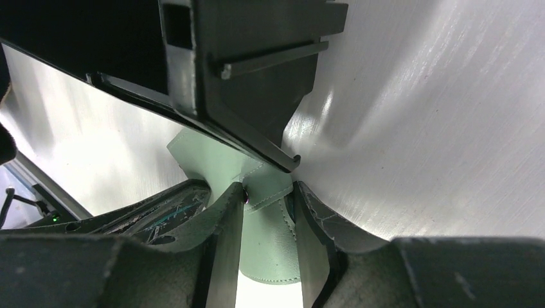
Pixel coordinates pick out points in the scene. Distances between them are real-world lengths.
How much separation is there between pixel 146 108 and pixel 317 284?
0.395 feet

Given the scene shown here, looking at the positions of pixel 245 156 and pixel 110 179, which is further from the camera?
pixel 110 179

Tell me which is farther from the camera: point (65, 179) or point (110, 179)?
point (65, 179)

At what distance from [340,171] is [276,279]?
0.263 ft

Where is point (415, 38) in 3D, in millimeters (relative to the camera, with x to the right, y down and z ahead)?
(50, -40, 95)

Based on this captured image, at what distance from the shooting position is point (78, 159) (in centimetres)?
33.0

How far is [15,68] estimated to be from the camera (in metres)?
0.326

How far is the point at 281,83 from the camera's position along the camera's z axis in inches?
3.35

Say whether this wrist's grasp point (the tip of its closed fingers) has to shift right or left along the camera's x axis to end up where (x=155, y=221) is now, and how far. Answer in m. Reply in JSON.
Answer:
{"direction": "left", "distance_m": 0.067}

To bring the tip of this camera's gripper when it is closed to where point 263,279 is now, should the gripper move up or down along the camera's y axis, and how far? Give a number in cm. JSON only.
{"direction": "down", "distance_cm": 6.1}

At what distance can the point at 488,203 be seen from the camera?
0.102 metres

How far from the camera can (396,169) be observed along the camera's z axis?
0.383ft

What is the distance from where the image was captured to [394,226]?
128mm

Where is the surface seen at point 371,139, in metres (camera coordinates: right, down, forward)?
(0.043, -0.007, 0.118)

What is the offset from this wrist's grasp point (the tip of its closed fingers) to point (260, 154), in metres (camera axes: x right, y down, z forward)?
(-0.002, -0.017, -0.063)

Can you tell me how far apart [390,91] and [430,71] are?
0.048 ft

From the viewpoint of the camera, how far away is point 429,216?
117 mm

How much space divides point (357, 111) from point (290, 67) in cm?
4.3

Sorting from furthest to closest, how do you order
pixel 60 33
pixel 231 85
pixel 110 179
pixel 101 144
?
1. pixel 110 179
2. pixel 101 144
3. pixel 60 33
4. pixel 231 85

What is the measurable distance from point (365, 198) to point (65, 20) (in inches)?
6.23

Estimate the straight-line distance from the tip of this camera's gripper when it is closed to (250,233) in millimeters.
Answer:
36

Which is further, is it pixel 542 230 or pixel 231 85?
pixel 542 230

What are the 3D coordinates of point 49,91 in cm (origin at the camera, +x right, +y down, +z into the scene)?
(-23.9, -6.9, 29.7)

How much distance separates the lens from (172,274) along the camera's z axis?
0.048 m

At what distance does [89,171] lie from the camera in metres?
0.327

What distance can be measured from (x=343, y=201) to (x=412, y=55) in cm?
7.3

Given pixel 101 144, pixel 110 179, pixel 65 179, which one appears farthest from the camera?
pixel 65 179
